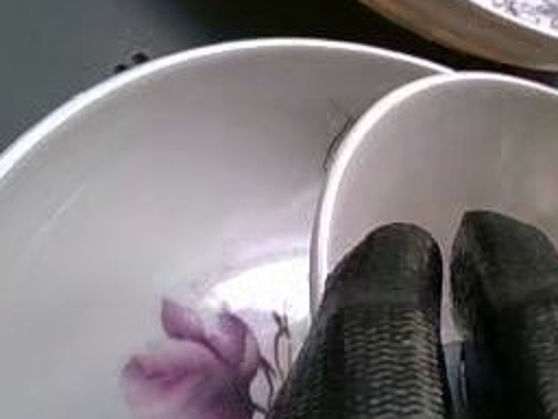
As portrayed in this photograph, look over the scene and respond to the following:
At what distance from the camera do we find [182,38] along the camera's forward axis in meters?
0.230

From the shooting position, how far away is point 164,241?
169 mm

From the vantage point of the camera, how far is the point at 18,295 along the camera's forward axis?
0.141 meters

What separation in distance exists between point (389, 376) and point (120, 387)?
0.098 meters

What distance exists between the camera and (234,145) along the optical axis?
0.180 m

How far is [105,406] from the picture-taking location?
0.500 feet

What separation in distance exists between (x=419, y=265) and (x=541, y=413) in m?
0.028

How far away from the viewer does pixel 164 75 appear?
16.4cm

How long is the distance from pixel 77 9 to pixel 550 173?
0.389 ft

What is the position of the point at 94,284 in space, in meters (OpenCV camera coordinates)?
(-0.031, 0.013, 0.155)

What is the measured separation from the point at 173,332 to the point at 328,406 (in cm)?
10.6

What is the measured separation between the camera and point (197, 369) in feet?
0.549

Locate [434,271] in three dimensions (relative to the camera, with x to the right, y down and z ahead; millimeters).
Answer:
(16, 6, 90)

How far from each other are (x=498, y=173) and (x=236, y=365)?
0.067 metres

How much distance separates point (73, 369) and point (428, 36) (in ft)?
0.509

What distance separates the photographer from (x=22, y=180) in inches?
5.52

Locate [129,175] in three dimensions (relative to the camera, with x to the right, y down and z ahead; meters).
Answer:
(-0.026, -0.006, 0.161)

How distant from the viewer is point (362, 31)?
270 millimetres
